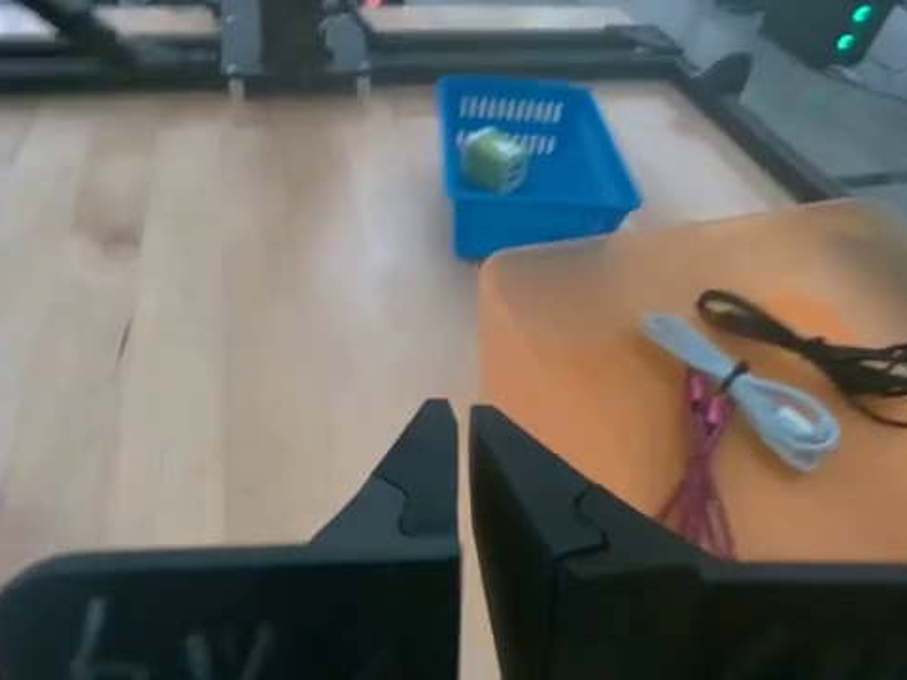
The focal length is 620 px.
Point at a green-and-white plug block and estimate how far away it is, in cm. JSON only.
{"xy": [496, 153], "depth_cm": 41.9}
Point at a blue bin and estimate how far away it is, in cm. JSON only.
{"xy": [496, 225], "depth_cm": 36.4}
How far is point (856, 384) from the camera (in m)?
0.329
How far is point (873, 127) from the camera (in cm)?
254.3
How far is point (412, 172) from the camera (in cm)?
45.6
